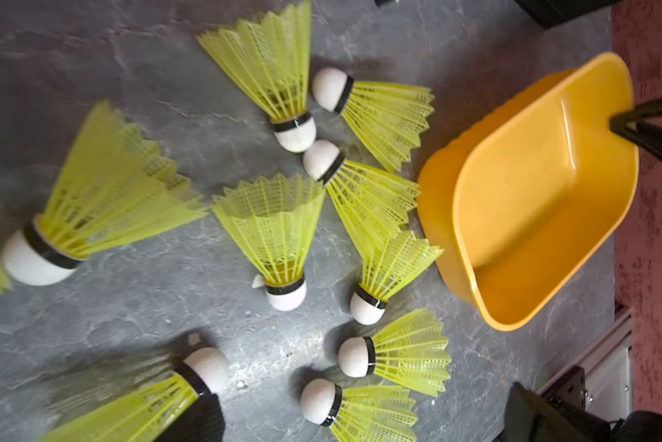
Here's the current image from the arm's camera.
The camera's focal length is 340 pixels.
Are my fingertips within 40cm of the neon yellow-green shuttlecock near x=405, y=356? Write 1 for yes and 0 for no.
1

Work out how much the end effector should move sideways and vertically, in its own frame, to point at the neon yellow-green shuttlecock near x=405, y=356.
right 3.0cm and down 11.8cm

